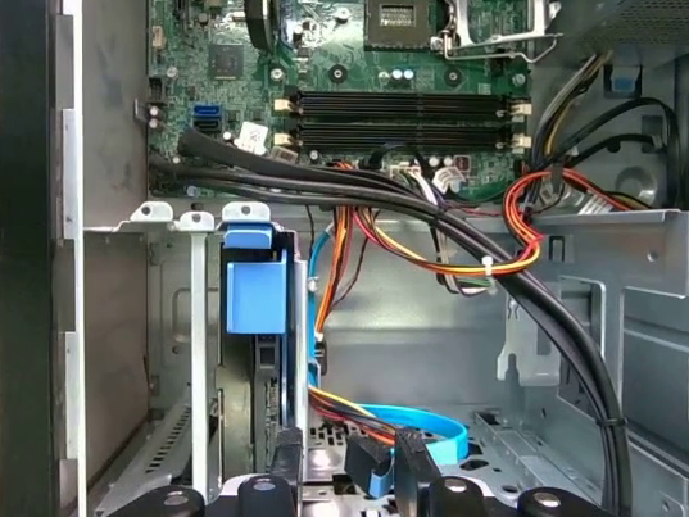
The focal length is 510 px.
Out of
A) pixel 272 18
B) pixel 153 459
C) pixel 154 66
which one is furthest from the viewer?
pixel 154 66

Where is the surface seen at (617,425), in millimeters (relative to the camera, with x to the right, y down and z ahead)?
(115, 70, 218)

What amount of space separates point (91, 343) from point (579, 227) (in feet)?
0.83

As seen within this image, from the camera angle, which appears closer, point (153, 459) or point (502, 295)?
point (153, 459)

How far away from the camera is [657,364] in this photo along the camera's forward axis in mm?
215

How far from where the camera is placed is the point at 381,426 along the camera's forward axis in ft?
0.75

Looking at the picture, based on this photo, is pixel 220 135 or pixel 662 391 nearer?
pixel 662 391

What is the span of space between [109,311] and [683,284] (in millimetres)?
262

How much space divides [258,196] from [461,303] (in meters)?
0.17

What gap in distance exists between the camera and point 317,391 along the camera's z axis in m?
0.24

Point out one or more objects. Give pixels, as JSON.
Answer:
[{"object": "blue cable", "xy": [425, 423]}]

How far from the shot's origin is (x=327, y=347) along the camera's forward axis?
34.5cm

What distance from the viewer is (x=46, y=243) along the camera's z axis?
16.1 centimetres

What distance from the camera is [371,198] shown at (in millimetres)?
261

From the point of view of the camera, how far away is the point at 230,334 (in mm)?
188

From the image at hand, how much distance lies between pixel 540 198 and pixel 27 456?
0.952 feet

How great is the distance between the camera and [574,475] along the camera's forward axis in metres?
0.28

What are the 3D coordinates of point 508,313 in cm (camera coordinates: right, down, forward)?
(9.3, 3.1, 29.4)
